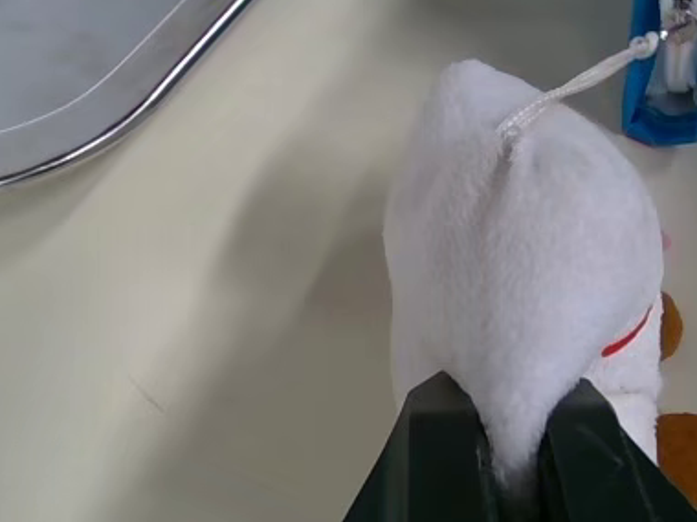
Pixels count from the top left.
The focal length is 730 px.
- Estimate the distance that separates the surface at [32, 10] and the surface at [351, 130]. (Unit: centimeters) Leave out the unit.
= 8.6
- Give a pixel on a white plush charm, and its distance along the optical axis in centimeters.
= [529, 266], 7.6 cm
